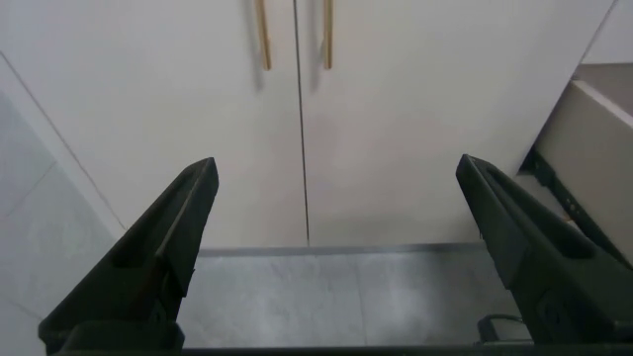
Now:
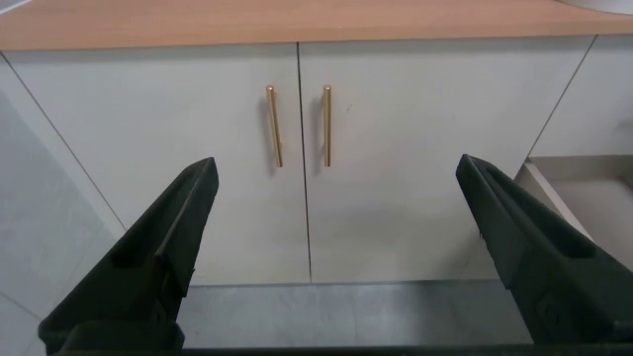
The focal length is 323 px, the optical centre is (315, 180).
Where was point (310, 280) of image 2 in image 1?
[307, 244]
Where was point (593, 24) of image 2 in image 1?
out of view
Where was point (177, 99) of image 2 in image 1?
out of view
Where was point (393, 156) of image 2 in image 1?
[409, 61]
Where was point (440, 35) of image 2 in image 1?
out of view
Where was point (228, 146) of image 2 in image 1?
[203, 42]
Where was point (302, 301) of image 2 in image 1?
[298, 271]
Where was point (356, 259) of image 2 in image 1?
[361, 215]
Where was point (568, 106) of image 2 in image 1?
out of view
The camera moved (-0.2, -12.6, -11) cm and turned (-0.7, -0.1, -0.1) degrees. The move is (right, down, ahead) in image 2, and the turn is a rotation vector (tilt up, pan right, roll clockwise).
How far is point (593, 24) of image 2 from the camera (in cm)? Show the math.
In image 1: out of view, so can't triangulate
Estimated depth ~ 37.4 cm
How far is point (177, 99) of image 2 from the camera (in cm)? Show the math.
In image 1: out of view, so can't triangulate
Estimated depth ~ 44.7 cm
